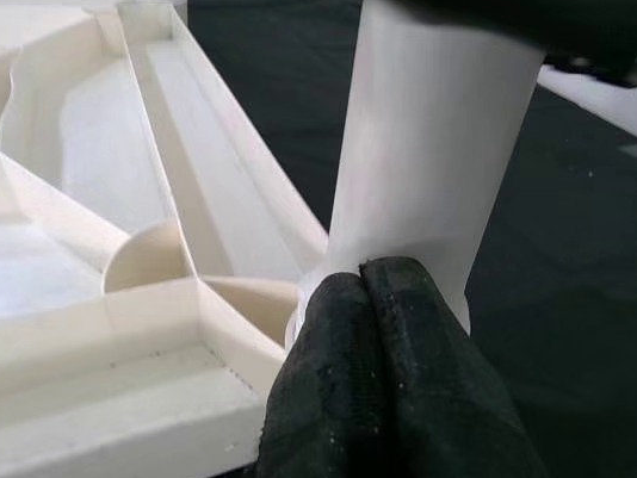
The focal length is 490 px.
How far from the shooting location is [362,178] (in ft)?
0.298

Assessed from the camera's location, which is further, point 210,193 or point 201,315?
point 210,193

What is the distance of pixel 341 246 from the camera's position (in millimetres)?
101

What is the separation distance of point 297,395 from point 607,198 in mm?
327

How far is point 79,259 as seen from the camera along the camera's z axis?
0.655ft

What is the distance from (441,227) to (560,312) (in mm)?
161

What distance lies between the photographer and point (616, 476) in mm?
163

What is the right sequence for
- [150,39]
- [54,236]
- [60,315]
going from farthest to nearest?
1. [150,39]
2. [54,236]
3. [60,315]

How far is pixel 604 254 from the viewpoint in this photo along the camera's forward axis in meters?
0.267

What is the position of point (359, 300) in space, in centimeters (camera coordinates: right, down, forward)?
(0.7, 1.0, 7.9)

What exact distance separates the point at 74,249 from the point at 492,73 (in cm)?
18.1

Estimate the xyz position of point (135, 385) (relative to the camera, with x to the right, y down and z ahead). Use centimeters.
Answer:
(-5.7, 4.5, 15.3)

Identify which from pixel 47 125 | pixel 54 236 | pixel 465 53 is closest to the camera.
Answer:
pixel 465 53

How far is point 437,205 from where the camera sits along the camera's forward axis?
90mm

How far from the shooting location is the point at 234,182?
0.243 metres

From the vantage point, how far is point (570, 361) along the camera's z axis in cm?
20.1

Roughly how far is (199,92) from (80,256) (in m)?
0.165

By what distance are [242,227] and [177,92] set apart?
0.153m

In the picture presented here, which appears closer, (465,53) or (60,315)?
(465,53)

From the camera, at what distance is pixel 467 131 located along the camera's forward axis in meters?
0.083

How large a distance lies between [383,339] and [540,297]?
7.45 inches

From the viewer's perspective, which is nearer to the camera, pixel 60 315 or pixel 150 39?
pixel 60 315

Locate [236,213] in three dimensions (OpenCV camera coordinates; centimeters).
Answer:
(-3.7, -1.1, 22.2)
